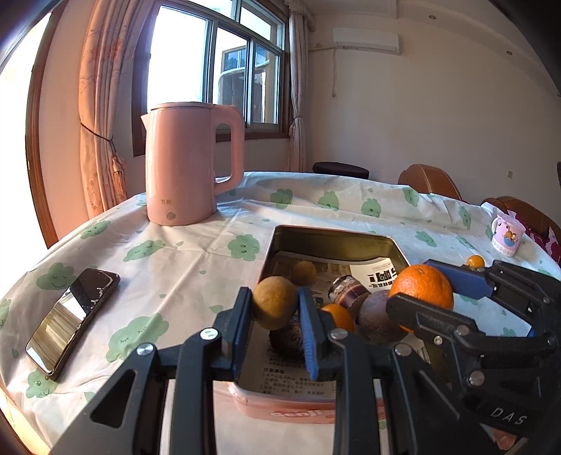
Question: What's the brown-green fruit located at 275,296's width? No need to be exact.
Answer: 2 centimeters

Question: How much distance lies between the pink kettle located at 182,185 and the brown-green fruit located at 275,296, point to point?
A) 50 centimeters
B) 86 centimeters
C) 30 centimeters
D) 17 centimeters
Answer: C)

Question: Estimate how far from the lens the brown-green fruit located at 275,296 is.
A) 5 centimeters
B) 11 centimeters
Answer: B)

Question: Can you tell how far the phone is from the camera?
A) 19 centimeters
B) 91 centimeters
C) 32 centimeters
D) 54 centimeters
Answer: A)

